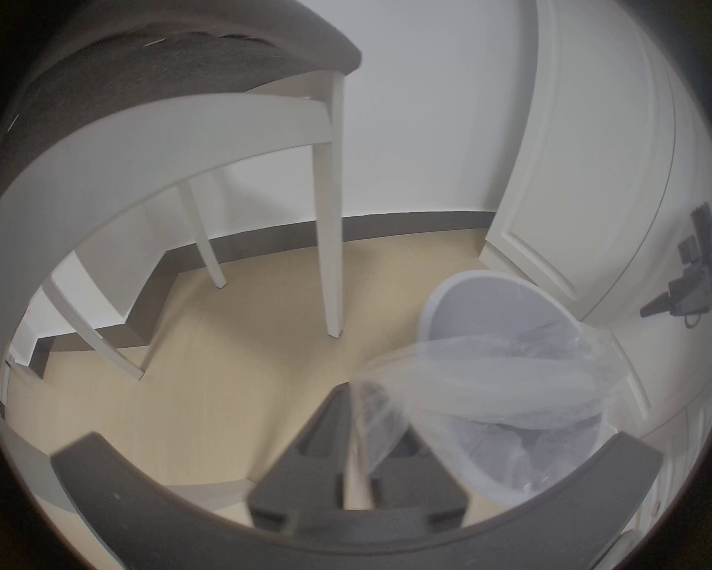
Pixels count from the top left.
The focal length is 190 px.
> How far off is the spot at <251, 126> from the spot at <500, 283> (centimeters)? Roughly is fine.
28 centimeters.
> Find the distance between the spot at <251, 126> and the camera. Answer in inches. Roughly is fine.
3 inches.
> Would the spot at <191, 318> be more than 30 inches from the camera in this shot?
No.
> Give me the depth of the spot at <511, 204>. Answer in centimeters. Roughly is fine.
45 centimeters.
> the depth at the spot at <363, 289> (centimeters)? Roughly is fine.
51 centimeters.
